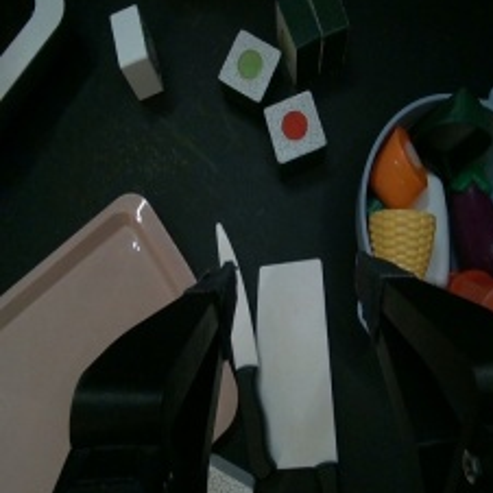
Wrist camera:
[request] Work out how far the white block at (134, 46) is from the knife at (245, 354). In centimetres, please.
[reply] 19.0
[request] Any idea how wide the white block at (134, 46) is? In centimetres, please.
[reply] 2.5
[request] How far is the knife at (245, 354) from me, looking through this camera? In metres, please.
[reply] 0.246
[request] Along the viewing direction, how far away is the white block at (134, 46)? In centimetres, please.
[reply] 25.5
